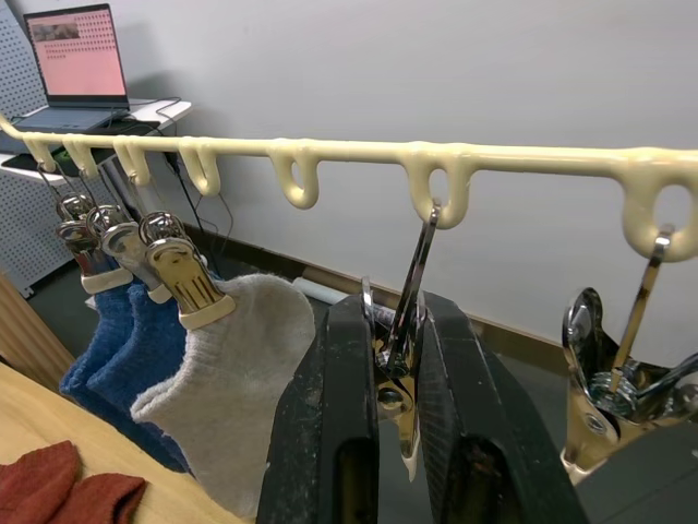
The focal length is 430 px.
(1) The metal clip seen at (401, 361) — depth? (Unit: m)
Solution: 0.090 metres
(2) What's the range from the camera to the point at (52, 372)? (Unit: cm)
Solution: 45.3 centimetres
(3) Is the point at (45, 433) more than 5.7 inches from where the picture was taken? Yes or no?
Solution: yes
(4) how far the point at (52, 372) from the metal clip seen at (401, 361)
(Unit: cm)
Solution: 50.3 centimetres
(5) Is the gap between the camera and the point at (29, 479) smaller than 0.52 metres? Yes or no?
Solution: yes
